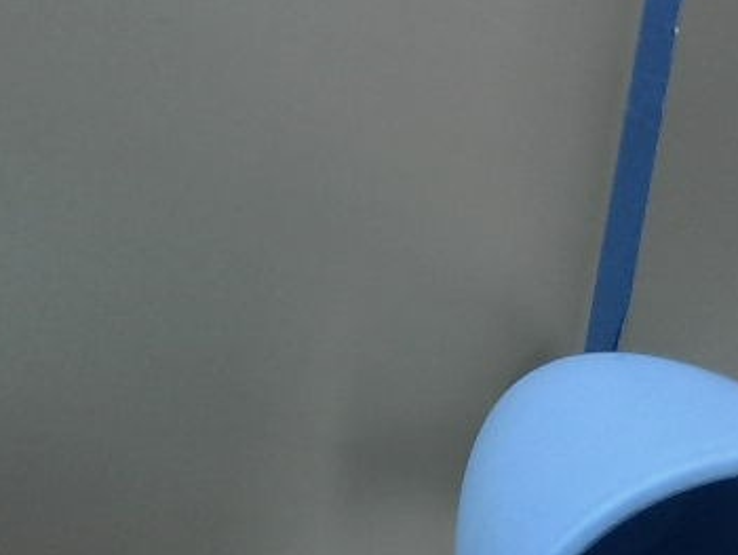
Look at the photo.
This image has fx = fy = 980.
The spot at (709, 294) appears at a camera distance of 25.2 centimetres.
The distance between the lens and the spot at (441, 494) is 24.4 centimetres.
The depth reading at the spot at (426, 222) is 24.3 centimetres.
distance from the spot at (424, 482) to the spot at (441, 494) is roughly 0.5 centimetres
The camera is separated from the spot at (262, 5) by 23.6 centimetres.
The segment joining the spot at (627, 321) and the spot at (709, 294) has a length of 2.3 centimetres.
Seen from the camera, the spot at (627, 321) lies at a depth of 25.0 centimetres.
